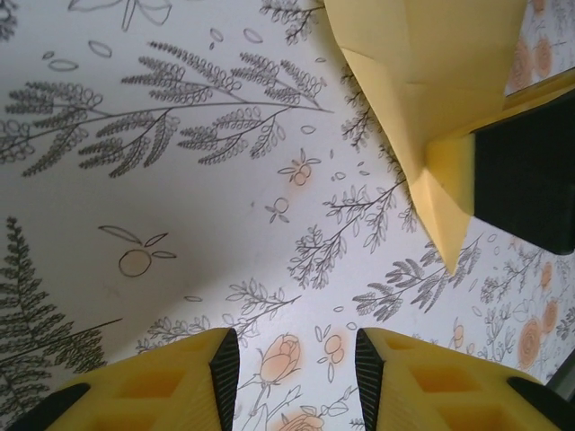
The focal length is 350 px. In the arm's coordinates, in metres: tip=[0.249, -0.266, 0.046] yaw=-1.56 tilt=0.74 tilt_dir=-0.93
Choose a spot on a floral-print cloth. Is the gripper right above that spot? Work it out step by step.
Floral-print cloth: at (202, 177)
Where the gripper would land: (240, 313)
Gap right in the picture ≈ -0.013 m
Gap up in the picture ≈ 0.046 m
Picture right, in the arm's axes = (cos(yaw), sin(yaw)) = (cos(-1.56), sin(-1.56)) = (0.011, -1.000)
Picture up, in the arm's axes = (-sin(yaw), cos(yaw)) = (1.000, 0.011)
Move = gap right × picture right + gap up × picture up = -0.013 × (0.011, -1.000) + 0.046 × (1.000, 0.011) = (0.046, 0.014) m
Target = tip + move = (0.249, -0.266) + (0.046, 0.014) = (0.295, -0.252) m
Length of the move = √(0.046² + 0.014²) = 0.048 m
Lined up (within 0.02 m)? 0.048 ≥ 0.02, so no
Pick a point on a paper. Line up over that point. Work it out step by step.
Paper: at (429, 62)
Where the gripper would land: (240, 313)
Gap right in the picture ≈ 0.090 m
Gap up in the picture ≈ 0.099 m
Picture right, in the arm's axes = (cos(yaw), sin(yaw)) = (cos(-1.56), sin(-1.56)) = (0.011, -1.000)
Picture up, in the arm's axes = (-sin(yaw), cos(yaw)) = (1.000, 0.011)
Move = gap right × picture right + gap up × picture up = 0.090 × (0.011, -1.000) + 0.099 × (1.000, 0.011) = (0.100, -0.089) m
Target = tip + move = (0.249, -0.266) + (0.100, -0.089) = (0.349, -0.355) m
Length of the move = √(0.100² + (-0.089)²) = 0.134 m
Lined up already (within 0.02 m)? 0.134 ≥ 0.02, so no
